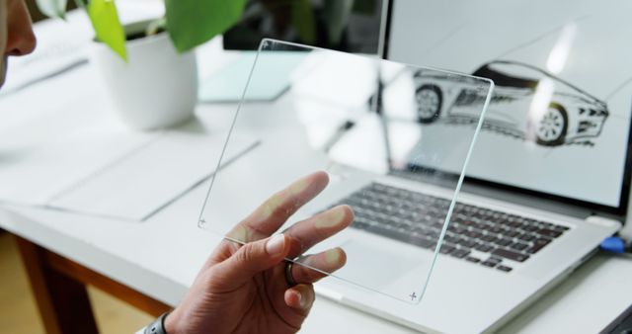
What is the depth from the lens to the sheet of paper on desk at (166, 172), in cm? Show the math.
Opposite edges: (49, 205), (257, 140)
Actual span across the view ~ 30.5 cm
Apparent span = sqrt((257 - 49)**2 + (205 - 140)**2) = 218 px
Focal length ~ 760 px
Depth = focal length * actual span / apparent span = 760 * 30.5 / 218 = 106.3 cm
